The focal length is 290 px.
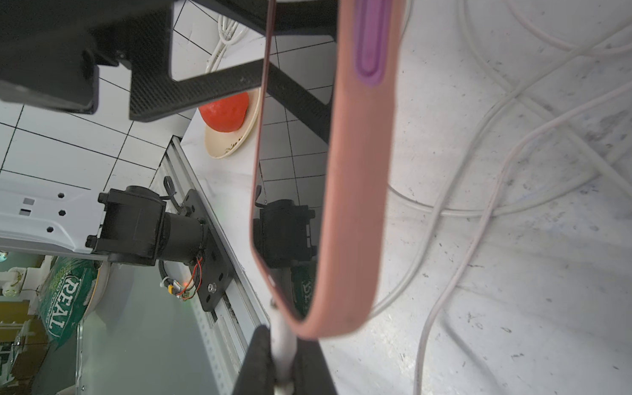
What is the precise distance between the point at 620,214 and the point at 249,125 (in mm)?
366

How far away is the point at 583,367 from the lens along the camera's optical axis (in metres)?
0.170

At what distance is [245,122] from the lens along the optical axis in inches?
16.64

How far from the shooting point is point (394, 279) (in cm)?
23.9

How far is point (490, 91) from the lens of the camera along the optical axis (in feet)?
0.738

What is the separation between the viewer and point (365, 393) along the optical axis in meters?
0.234

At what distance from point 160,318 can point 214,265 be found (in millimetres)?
171

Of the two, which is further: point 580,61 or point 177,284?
point 177,284

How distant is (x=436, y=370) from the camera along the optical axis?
0.685 ft

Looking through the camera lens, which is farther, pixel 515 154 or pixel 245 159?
pixel 245 159

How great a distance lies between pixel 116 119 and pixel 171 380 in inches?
18.53

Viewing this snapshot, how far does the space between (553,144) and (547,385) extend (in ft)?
0.423

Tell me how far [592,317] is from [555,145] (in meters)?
0.092

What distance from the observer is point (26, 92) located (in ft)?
0.202

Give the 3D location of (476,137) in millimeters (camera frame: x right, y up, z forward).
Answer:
(115, 42, 220)

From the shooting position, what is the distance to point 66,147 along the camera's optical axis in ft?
1.701

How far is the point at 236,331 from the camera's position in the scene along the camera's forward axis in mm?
345

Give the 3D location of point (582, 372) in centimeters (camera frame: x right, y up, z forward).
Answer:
(13.5, -8.2, 17.0)

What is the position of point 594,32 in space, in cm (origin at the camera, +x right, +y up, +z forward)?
(17.4, 9.8, 19.4)

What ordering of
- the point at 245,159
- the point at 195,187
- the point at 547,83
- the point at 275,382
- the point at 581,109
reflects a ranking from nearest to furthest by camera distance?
the point at 275,382
the point at 581,109
the point at 547,83
the point at 245,159
the point at 195,187

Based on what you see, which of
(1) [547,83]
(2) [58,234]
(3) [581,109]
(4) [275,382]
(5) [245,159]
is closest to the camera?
(4) [275,382]

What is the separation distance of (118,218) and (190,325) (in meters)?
0.178

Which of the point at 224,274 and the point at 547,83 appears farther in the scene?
the point at 224,274
